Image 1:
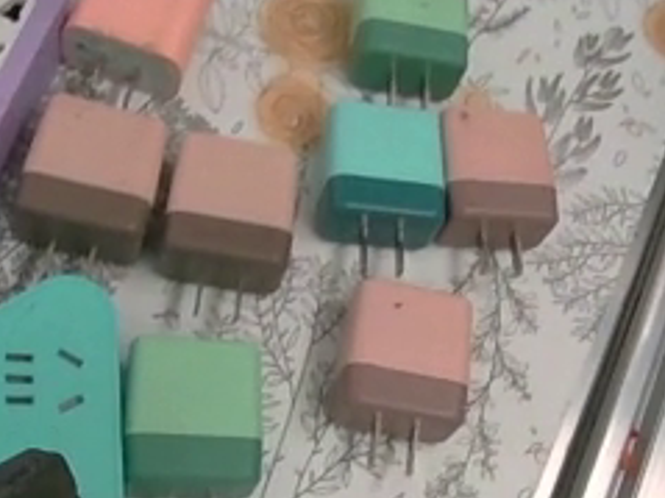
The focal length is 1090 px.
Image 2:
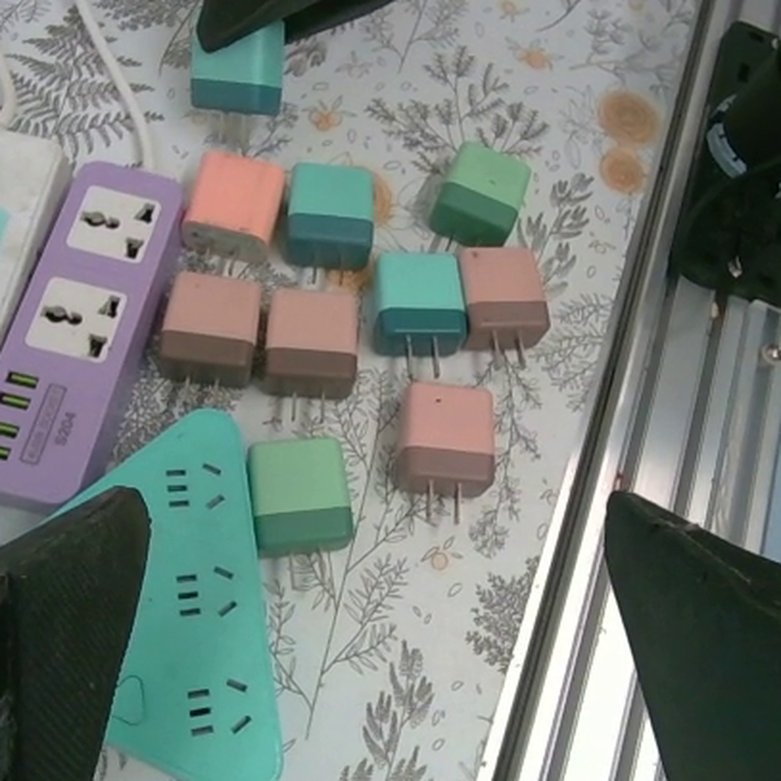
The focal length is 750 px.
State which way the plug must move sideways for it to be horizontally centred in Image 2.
Right.
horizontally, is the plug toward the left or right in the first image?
Left.
